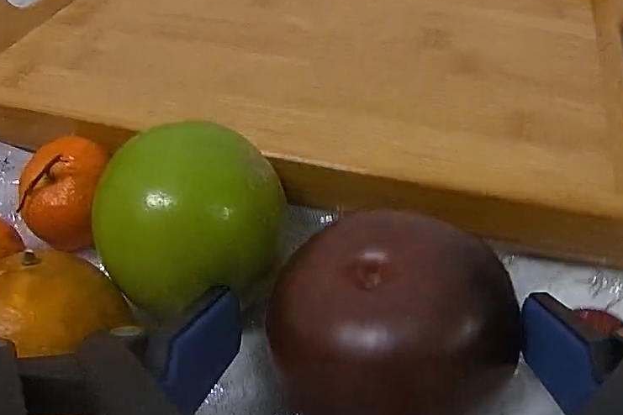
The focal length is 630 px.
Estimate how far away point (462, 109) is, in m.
0.255
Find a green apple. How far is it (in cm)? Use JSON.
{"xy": [188, 201], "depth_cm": 15.4}
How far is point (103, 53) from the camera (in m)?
0.285
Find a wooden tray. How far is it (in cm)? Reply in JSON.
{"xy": [459, 80], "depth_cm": 27.3}
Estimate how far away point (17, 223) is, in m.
0.201
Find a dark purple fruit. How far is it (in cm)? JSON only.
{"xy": [393, 323], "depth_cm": 11.9}
